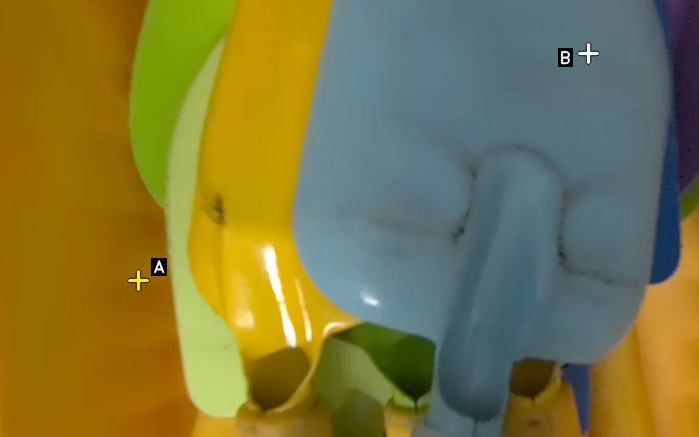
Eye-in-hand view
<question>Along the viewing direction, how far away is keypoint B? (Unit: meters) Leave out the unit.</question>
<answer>0.112</answer>
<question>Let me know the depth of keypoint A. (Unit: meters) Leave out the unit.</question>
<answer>0.163</answer>
